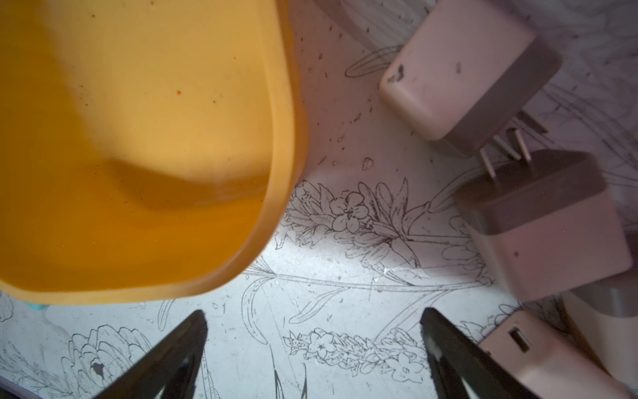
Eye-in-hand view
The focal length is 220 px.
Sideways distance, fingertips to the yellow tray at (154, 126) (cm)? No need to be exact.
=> 10cm left
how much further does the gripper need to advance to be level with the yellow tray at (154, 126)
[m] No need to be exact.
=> approx. 0.08m
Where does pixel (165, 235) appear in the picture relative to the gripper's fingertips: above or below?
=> above
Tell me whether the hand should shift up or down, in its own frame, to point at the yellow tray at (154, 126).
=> up
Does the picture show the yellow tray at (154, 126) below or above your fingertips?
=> above
